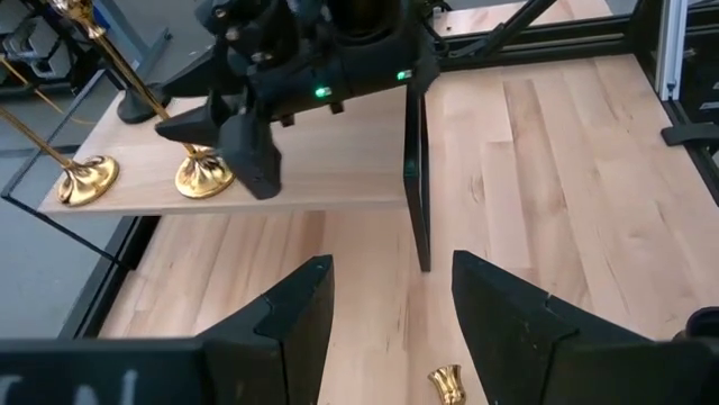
[request] Which side would I find the gold stem at (46, 146) on relative to my fingers, left or right?
[reply] left
[request] What advance is still needed to bring the fingertips level with the gold stem at (46, 146)? I need it in mm. Leave out the unit.
[reply] 253
